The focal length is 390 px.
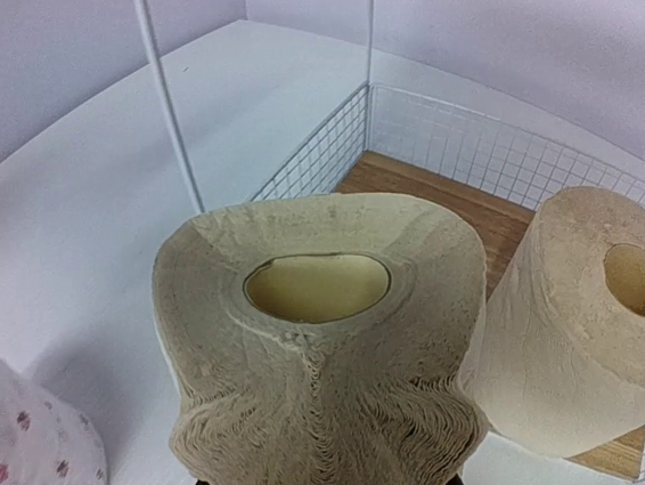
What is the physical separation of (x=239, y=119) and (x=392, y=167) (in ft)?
0.61

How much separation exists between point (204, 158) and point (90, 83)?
314 mm

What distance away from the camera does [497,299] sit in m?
0.18

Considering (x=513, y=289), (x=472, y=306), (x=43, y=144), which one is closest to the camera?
(x=472, y=306)

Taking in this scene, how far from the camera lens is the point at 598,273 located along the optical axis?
0.14 meters

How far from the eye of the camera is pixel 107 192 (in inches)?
14.01

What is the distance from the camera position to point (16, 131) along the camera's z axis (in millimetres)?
430

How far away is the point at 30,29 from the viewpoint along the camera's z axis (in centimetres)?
37.5

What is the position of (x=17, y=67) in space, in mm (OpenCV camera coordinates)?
(-418, -239, 387)

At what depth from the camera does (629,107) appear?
368mm

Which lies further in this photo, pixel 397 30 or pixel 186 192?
pixel 397 30

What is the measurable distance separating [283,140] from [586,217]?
29.9cm

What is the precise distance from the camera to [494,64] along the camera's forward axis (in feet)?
1.51

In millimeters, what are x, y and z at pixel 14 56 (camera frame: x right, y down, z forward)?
(-417, -252, 375)

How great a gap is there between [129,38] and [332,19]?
13.07 inches

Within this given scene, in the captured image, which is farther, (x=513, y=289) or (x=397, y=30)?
(x=397, y=30)

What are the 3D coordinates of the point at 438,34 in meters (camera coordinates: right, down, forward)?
(0.162, -0.293, 0.484)

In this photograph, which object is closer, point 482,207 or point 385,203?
point 385,203

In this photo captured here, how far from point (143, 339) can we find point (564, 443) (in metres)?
0.28

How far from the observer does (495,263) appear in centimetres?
27.1

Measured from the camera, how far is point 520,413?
167 mm

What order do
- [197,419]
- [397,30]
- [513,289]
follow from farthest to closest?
1. [397,30]
2. [513,289]
3. [197,419]

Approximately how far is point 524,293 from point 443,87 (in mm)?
382
